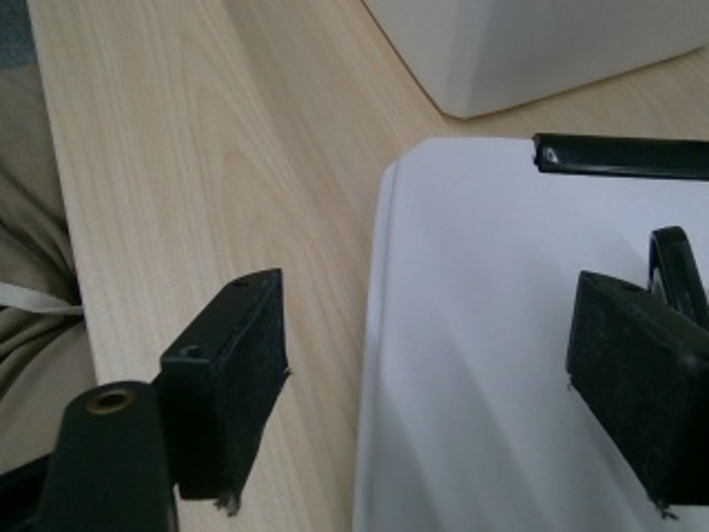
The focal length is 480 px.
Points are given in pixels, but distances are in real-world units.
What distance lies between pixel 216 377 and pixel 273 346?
0.026 meters

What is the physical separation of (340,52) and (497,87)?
0.086m

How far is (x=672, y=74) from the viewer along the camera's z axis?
231 mm

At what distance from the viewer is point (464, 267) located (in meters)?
0.152

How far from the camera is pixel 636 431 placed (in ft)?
0.250

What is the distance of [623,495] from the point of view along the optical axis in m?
0.121

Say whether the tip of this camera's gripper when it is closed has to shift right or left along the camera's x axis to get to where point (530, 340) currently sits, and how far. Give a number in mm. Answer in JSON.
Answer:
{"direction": "right", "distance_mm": 37}

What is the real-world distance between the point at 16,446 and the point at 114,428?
0.232 m

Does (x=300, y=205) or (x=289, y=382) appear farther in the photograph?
(x=300, y=205)

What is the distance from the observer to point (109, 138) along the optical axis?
0.718ft

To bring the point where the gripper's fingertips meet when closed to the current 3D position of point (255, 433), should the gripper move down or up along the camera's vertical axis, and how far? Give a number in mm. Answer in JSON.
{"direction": "down", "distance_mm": 23}

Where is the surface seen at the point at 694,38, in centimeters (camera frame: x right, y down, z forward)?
(16.7, -11.2, 22.6)

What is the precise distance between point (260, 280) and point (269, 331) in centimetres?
1.0

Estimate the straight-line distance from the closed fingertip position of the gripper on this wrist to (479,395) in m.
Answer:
0.042

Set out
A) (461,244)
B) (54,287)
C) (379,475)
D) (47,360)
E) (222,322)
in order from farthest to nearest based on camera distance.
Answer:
1. (54,287)
2. (47,360)
3. (461,244)
4. (379,475)
5. (222,322)

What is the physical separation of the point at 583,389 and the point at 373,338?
2.93 inches

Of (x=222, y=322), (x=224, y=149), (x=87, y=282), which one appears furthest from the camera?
(x=224, y=149)

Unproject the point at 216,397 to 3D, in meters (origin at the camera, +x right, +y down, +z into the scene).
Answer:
(-0.020, 0.019, 0.069)

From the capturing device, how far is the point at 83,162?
21.3cm

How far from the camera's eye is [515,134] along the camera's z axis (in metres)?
0.215

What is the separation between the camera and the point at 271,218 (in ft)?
0.646

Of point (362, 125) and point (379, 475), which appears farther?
point (362, 125)

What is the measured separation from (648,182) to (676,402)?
124 mm

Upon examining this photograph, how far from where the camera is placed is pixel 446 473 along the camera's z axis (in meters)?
0.125

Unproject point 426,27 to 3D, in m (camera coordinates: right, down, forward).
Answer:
(0.030, -0.099, 0.197)

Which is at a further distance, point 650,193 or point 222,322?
point 650,193

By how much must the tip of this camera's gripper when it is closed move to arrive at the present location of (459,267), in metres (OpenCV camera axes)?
(0.019, -0.006, 0.041)
